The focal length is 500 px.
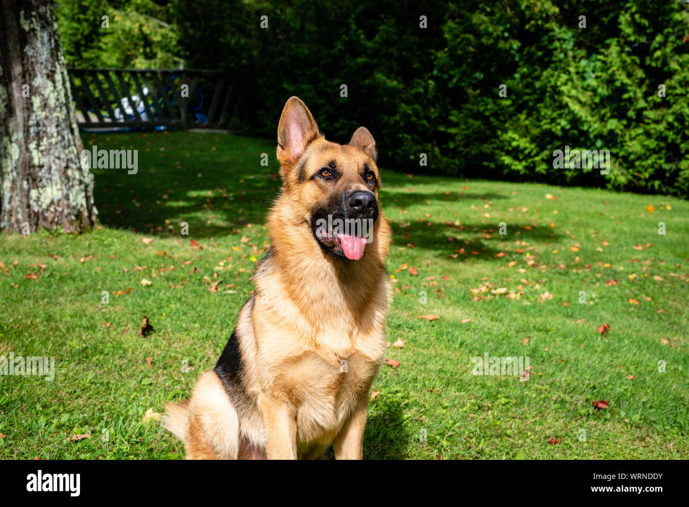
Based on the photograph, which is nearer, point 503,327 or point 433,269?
point 503,327

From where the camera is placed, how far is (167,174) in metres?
14.4

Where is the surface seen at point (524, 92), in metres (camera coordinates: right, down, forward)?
(5.90, -5.27, 16.30)

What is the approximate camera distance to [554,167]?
52.8 ft

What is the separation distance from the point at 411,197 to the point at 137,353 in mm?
9773

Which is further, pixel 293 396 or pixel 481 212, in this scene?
pixel 481 212

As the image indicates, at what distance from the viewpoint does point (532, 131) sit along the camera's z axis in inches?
624

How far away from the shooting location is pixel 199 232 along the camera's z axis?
928 centimetres

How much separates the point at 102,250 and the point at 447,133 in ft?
43.6

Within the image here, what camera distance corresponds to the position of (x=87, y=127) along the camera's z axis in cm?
2031

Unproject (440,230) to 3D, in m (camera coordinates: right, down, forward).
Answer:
(1.99, -0.47, 10.35)

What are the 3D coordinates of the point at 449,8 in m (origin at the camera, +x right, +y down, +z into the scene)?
(3.66, -8.57, 17.42)

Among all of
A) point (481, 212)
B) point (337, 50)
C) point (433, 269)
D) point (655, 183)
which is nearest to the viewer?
point (433, 269)

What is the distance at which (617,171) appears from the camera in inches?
595

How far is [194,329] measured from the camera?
17.0 feet

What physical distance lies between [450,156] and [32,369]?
1555 centimetres

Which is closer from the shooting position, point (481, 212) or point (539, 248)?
point (539, 248)

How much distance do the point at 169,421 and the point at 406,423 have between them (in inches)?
69.4

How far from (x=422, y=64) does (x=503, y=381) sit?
603 inches

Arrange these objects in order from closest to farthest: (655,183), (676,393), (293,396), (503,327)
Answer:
(293,396)
(676,393)
(503,327)
(655,183)

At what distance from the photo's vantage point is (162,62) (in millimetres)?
25609

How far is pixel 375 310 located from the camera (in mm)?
3107

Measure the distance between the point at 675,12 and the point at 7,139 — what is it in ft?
52.9
